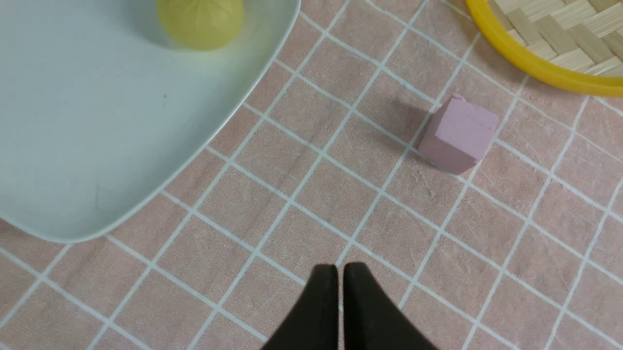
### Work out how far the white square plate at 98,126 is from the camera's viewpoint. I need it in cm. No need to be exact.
About 29 cm

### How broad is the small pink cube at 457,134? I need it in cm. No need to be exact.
About 4 cm

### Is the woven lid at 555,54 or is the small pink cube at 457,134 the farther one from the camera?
The woven lid

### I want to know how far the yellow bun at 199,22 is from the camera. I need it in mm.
About 278 mm

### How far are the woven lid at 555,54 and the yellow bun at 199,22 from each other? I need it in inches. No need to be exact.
About 10 in

